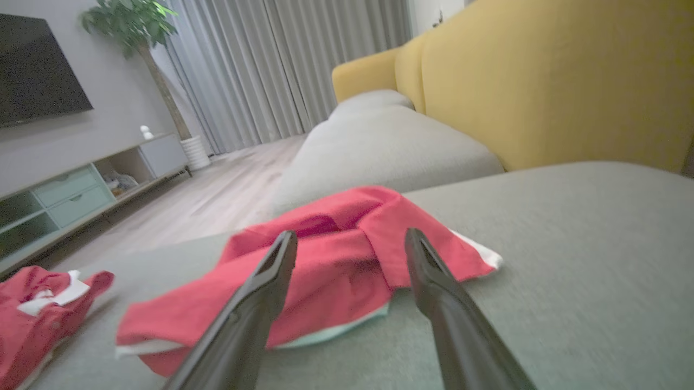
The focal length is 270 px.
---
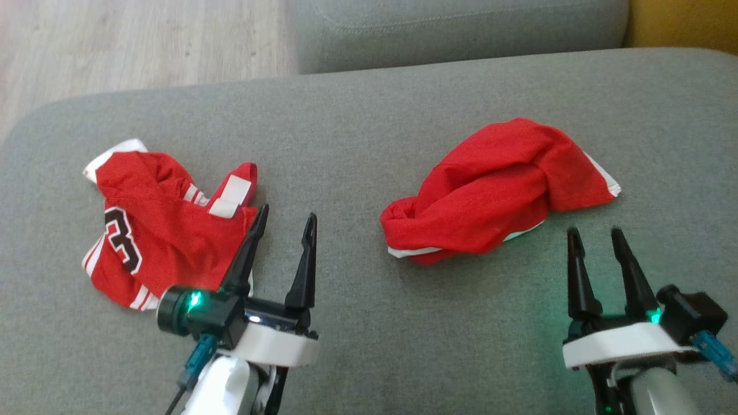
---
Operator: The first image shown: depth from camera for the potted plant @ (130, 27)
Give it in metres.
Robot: 2.40 m
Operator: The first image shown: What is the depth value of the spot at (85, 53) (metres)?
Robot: 2.22 m
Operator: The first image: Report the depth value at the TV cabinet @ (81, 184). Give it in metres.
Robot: 1.77 m
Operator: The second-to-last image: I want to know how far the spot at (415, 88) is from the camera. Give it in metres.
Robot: 1.56 m
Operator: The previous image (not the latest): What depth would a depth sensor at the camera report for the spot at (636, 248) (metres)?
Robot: 0.21 m
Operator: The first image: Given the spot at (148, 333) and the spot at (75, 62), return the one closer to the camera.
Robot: The spot at (148, 333)
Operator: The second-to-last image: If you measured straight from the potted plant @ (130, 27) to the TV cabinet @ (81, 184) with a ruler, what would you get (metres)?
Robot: 1.70 m
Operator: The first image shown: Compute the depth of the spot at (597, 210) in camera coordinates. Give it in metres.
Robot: 0.27 m
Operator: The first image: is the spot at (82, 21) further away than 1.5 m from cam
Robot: Yes
